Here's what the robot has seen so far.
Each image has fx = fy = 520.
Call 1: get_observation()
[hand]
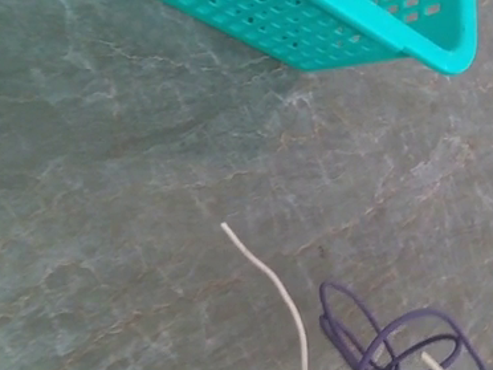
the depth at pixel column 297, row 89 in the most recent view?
roughly 35.0 centimeters
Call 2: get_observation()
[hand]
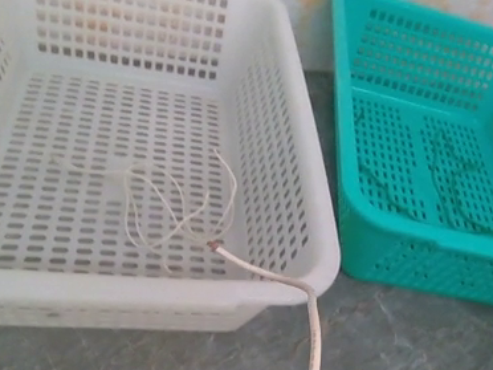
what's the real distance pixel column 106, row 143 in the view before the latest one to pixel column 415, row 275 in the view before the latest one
roughly 24.2 centimeters
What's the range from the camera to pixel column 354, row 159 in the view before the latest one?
roughly 36.7 centimeters
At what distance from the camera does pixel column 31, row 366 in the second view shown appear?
roughly 32.0 centimeters
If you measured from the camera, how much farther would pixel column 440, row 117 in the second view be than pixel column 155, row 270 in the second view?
roughly 23.7 centimeters
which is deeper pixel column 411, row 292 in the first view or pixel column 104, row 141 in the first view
pixel column 411, row 292 in the first view
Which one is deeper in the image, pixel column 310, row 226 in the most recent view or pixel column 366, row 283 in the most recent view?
pixel column 366, row 283 in the most recent view
